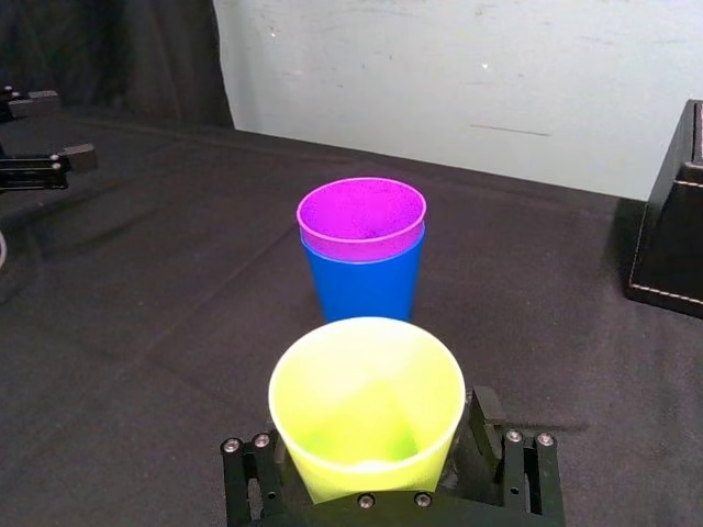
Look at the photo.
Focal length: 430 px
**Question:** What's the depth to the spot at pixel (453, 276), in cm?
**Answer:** 31 centimeters.

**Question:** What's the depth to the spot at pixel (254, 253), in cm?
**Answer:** 35 centimeters.

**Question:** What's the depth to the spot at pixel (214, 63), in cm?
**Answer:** 76 centimeters.

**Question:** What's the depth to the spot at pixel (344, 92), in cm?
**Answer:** 78 centimeters.

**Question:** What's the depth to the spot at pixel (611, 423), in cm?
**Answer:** 22 centimeters.

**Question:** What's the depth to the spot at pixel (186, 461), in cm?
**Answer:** 21 centimeters.

